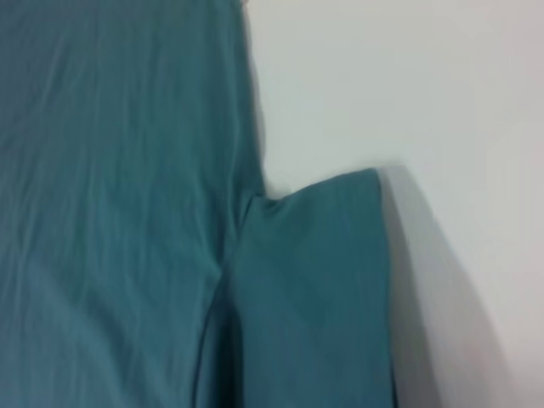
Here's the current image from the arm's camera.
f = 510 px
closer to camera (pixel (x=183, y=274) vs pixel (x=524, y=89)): pixel (x=524, y=89)
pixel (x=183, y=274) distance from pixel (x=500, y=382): 18.3cm
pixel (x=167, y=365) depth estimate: 29.7cm
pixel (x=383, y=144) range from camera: 26.1cm
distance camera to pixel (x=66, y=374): 35.4cm
